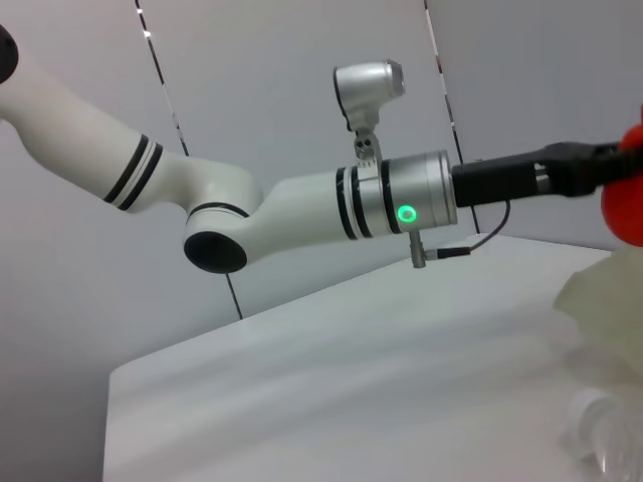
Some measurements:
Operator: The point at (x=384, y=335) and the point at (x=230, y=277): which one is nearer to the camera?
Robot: the point at (x=384, y=335)
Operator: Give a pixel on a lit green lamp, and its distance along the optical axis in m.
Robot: (x=407, y=213), 0.458 m
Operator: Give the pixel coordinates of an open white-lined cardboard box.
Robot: open white-lined cardboard box not visible
